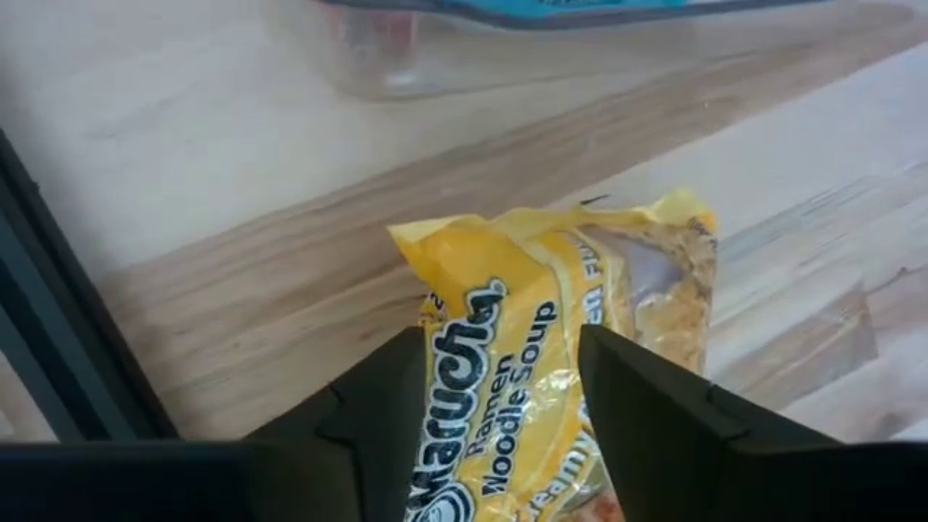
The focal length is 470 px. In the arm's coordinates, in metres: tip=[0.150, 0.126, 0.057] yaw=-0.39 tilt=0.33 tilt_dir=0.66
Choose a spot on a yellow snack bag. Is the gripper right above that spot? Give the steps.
Yellow snack bag: pixel (537, 273)
Spot straight below the gripper: (494, 333)
Gap right in the picture ~ 0.013 m
Gap up in the picture ~ 0.015 m
Picture right, in the arm's axes = (cos(yaw), sin(yaw)) = (cos(-0.39), sin(-0.39)) = (0.925, -0.380)
Picture up, in the arm's axes = (-sin(yaw), cos(yaw)) = (0.380, 0.925)
Move = gap right * picture right + gap up * picture up = 0.013 * (0.925, -0.380) + 0.015 * (0.380, 0.925) = (0.018, 0.009) m
New position = tip + move = (0.150, 0.126) + (0.018, 0.009) = (0.168, 0.135) m
Distance to move = sqrt(0.018**2 + 0.009**2) = 0.02012 m
Lined up (within 0.02 m)? 0.02012 >= 0.02, so no
